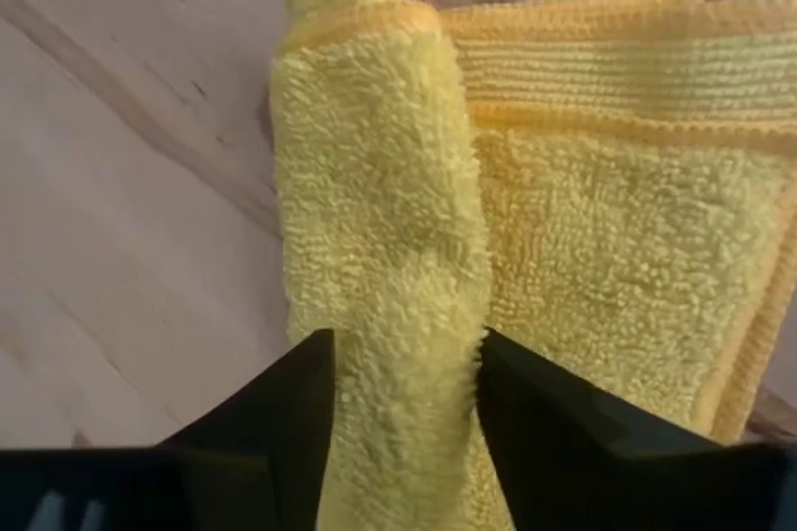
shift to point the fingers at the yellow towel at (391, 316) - left 0.004 meters and up 0.011 meters
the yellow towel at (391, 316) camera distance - 0.100 meters
